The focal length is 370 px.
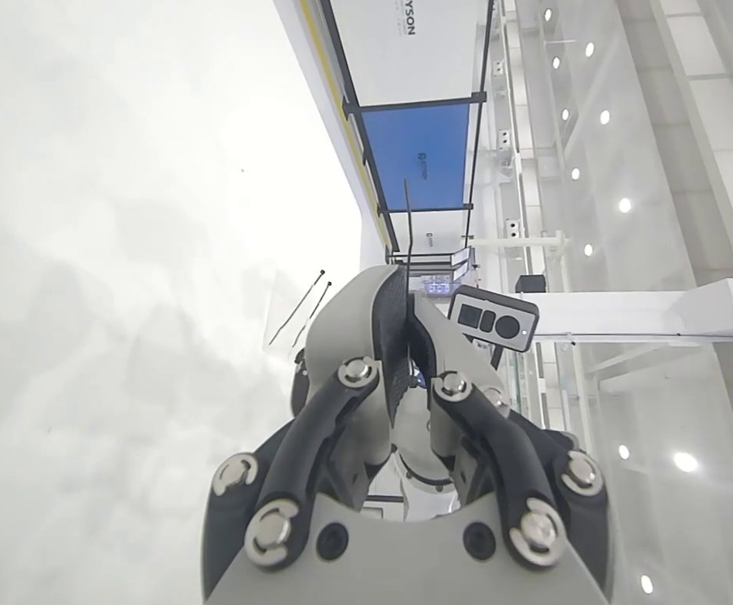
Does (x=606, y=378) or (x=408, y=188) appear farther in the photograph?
(x=606, y=378)

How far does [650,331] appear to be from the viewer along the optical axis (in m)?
2.509

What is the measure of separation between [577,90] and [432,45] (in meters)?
3.518

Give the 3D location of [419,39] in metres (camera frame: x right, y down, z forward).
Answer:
(0.304, -1.512, 1.940)

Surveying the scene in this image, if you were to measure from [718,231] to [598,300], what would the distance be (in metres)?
1.216

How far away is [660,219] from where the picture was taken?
301.8cm

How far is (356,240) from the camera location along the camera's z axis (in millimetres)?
737

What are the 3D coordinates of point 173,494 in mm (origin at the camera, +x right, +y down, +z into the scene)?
(-132, 131, 258)

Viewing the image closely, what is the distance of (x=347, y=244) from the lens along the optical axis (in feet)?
2.233

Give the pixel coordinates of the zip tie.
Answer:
[410, 241]

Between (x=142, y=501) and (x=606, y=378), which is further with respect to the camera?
(x=606, y=378)

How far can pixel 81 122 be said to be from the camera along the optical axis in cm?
19.3

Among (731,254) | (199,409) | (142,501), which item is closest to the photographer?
(142,501)

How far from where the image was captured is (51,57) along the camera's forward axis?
6.88 inches

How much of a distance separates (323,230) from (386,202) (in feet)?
9.471

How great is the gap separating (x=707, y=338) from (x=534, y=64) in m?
4.386

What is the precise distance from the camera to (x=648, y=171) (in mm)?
3167

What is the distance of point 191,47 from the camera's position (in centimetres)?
26.7
